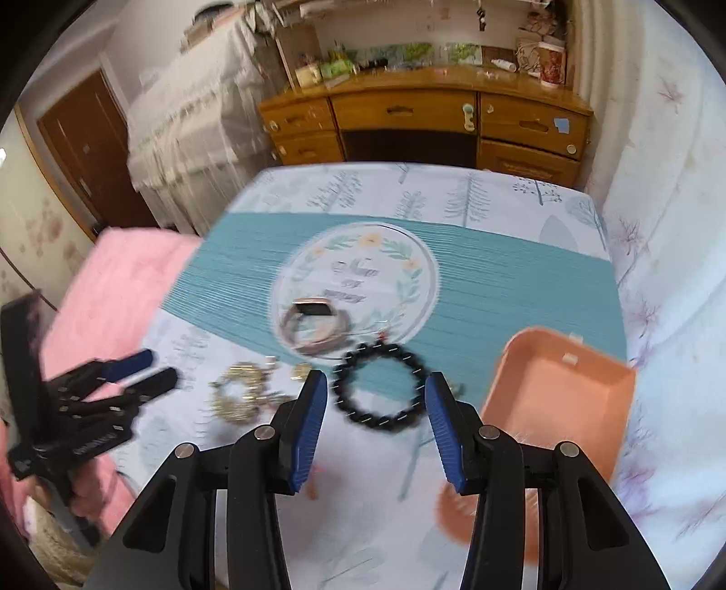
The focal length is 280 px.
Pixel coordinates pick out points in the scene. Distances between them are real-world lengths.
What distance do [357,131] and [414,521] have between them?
1.055m

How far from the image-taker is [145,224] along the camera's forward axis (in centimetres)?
190.2

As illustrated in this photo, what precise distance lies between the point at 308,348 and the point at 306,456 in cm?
20.0

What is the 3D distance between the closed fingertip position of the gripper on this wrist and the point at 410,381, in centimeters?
12.6

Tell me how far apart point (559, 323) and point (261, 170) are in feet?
4.294

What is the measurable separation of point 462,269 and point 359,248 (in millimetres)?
133

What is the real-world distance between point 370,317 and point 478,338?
0.113m

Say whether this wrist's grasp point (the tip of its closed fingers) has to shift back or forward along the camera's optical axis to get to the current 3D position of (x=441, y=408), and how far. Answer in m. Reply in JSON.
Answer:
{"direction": "back", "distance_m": 0.034}

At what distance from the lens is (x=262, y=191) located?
49.4 centimetres

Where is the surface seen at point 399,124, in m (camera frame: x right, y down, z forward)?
(0.079, -0.620, 0.763)

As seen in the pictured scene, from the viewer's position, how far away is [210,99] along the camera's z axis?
0.807 meters

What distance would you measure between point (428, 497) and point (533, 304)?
21.8 cm

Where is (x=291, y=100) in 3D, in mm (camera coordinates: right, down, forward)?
(-312, -786, 779)

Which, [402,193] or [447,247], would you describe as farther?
[402,193]

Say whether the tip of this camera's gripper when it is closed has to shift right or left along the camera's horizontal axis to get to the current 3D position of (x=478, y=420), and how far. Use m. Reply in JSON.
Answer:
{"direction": "right", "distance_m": 0.035}

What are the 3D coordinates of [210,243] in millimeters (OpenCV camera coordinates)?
(-303, -128, 438)

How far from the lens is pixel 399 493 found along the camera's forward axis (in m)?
0.197

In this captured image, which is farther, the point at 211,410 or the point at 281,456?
the point at 211,410

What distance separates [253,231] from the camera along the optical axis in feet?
1.387

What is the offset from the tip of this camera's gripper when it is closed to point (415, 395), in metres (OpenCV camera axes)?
(0.035, 0.038, 0.112)

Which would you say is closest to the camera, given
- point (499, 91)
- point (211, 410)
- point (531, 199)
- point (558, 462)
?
point (558, 462)

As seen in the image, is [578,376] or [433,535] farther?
[578,376]

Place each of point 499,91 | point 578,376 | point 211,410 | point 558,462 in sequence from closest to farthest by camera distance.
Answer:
1. point 558,462
2. point 578,376
3. point 211,410
4. point 499,91

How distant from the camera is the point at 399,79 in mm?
659

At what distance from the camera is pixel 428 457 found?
0.210 metres

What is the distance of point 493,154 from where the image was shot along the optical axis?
28.46 inches

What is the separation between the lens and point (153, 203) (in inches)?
59.52
